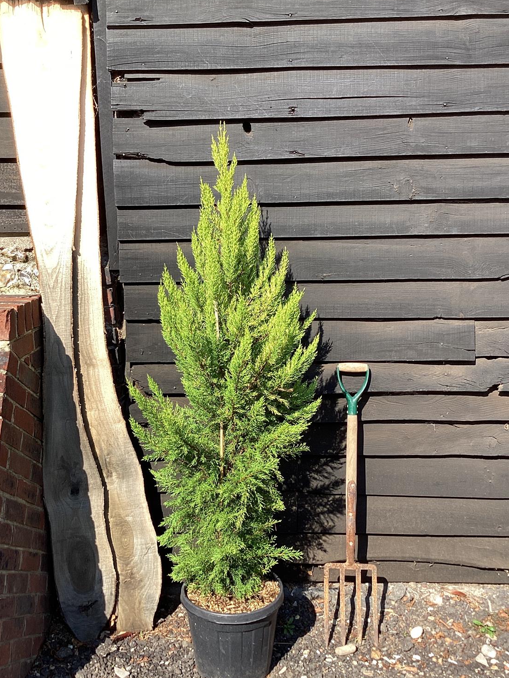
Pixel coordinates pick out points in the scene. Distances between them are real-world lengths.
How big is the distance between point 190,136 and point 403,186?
1.05 m

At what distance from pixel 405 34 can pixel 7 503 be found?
9.00ft

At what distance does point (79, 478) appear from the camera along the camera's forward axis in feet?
9.12

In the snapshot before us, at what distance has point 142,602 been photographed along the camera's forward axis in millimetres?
2815

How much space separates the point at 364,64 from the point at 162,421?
1904 millimetres

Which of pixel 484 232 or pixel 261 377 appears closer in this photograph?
pixel 261 377

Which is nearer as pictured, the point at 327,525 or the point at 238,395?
the point at 238,395

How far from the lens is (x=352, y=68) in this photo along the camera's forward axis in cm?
280

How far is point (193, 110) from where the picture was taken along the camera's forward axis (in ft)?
9.16

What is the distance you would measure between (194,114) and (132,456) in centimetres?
168

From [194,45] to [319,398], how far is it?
1.74 m

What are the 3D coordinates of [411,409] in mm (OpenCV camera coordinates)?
(808, 368, 2986)

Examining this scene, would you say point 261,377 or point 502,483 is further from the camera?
point 502,483

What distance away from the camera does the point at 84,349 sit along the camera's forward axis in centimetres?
281

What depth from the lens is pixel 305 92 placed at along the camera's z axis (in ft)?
9.16

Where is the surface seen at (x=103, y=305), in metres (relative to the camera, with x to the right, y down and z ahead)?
(-0.76, -0.17, 2.91)

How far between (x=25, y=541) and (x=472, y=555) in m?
2.27

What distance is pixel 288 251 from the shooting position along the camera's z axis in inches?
113

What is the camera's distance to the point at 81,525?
278cm

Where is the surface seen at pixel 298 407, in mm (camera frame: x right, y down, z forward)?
(204, 319, 2672)

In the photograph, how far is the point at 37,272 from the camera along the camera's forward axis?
303 cm
